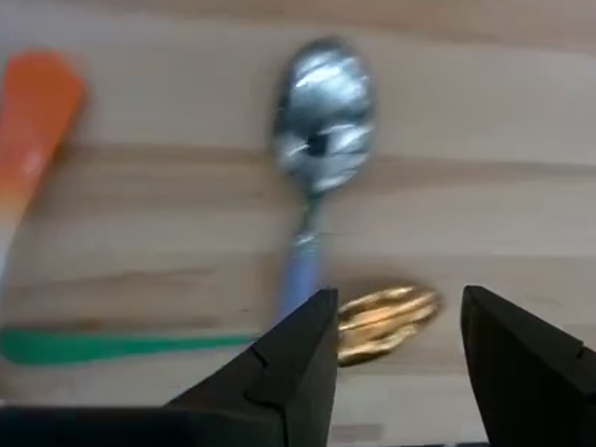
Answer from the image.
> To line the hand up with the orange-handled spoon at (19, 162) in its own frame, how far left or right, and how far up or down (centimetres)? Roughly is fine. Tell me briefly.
Go 12 centimetres to the left and 2 centimetres up.
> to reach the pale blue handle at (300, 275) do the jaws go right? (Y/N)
N
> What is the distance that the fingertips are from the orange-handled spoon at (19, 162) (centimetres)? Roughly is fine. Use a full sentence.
The separation between the fingertips and the orange-handled spoon at (19, 162) measures 14 centimetres.
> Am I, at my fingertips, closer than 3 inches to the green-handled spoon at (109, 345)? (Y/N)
N
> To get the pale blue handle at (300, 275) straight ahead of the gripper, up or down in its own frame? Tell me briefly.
Shift down.
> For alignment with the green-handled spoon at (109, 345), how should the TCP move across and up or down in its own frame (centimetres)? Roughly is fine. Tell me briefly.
Go 12 centimetres to the left and 7 centimetres down.
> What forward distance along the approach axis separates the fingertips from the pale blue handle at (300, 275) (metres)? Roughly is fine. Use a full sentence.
Depth-wise, along the approach, the pale blue handle at (300, 275) lies in front of the fingers by 0.09 metres.
